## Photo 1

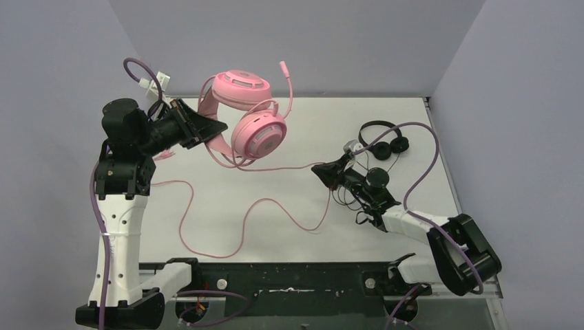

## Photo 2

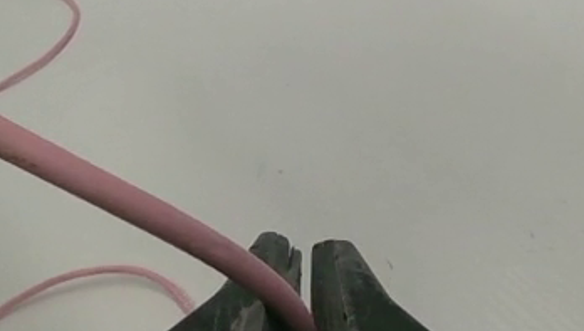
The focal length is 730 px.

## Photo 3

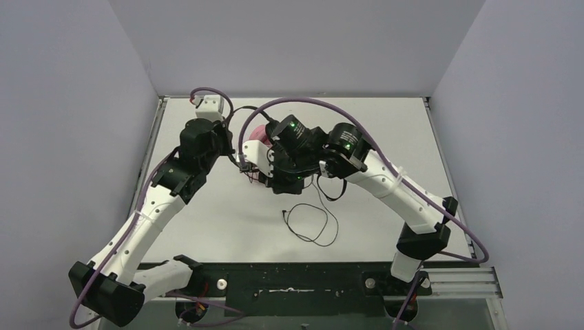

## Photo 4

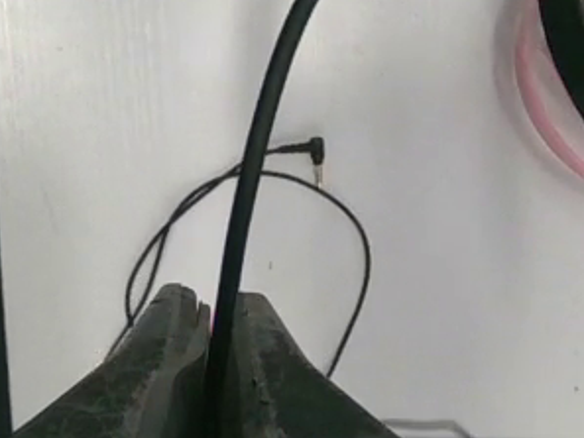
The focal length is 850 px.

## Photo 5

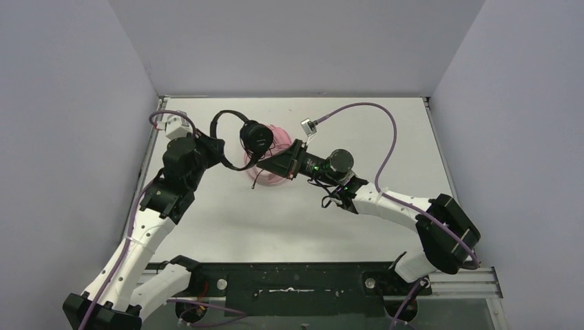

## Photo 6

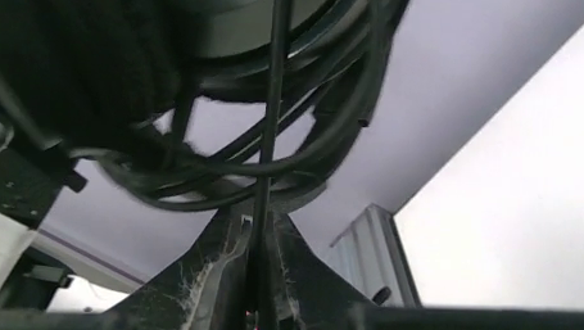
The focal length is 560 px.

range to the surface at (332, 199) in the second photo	380 mm
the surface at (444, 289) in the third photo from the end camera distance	487 mm
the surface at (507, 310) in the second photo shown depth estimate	312 mm
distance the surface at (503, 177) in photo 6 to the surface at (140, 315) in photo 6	536 mm
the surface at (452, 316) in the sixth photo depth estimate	35 mm
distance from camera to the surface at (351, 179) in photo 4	465 mm
